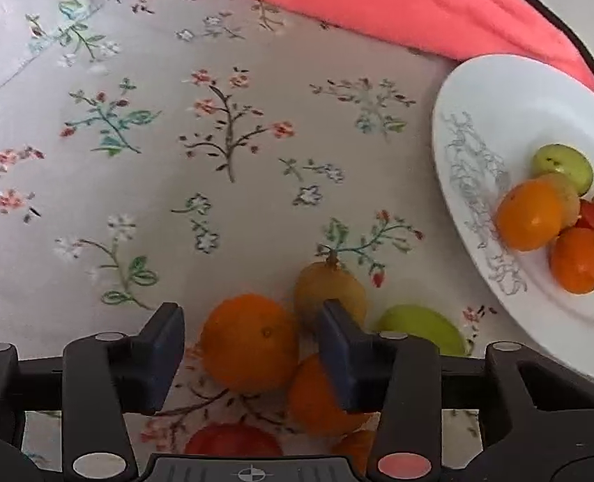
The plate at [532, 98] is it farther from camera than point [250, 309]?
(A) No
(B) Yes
B
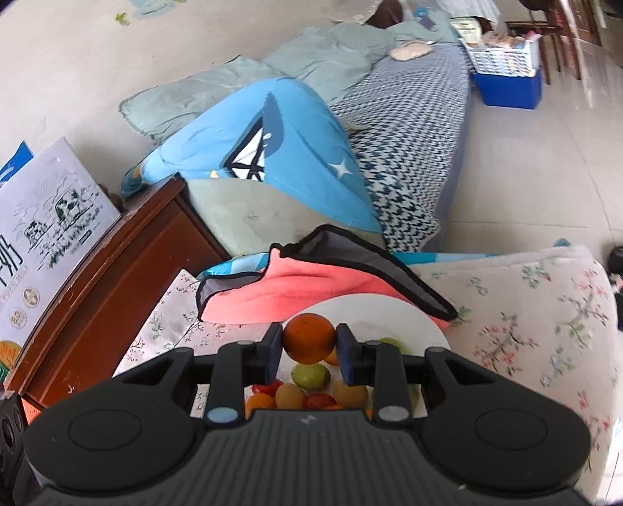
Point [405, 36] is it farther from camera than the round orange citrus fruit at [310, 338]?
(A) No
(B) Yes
B
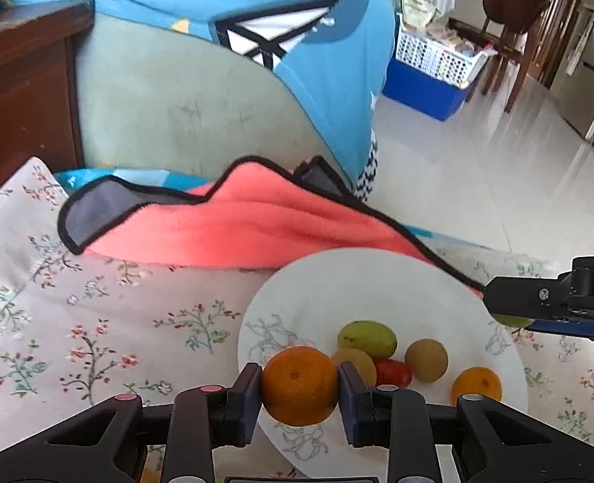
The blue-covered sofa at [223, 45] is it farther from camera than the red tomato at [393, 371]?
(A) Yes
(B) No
A
